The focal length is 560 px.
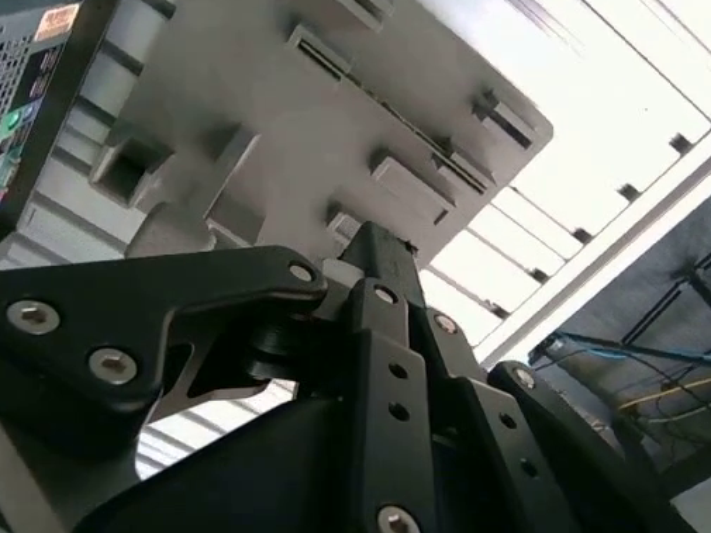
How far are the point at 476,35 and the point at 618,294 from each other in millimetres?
1212

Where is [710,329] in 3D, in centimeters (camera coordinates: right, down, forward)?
(88.1, 15.8, 139.1)

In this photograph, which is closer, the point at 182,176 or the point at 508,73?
the point at 508,73

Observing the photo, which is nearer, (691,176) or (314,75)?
(314,75)

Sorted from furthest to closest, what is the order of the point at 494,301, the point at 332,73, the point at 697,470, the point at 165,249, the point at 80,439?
the point at 697,470, the point at 494,301, the point at 332,73, the point at 165,249, the point at 80,439

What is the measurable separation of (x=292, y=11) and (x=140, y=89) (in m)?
0.10

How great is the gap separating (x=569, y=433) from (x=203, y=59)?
0.29 m

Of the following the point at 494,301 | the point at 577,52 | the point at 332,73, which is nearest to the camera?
the point at 332,73

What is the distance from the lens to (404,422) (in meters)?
0.08

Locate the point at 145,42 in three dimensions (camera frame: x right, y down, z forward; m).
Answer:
(-0.123, -0.131, 0.325)

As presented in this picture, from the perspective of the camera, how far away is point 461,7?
313 millimetres

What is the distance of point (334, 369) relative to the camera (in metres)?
0.11

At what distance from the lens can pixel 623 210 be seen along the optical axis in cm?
37.4

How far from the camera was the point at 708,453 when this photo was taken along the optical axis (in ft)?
4.71

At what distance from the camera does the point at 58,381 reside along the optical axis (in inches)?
2.64

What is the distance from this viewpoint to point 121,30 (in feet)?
1.06

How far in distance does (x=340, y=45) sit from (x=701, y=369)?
1.46 metres

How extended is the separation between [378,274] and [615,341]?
1.47 meters

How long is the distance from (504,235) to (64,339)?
343 millimetres

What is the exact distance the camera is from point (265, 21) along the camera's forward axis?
31.3 centimetres

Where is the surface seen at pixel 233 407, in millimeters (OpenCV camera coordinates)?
(-105, 121, 472)

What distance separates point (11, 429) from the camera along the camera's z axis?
0.07 m

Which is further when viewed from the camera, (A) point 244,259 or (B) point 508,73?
(B) point 508,73
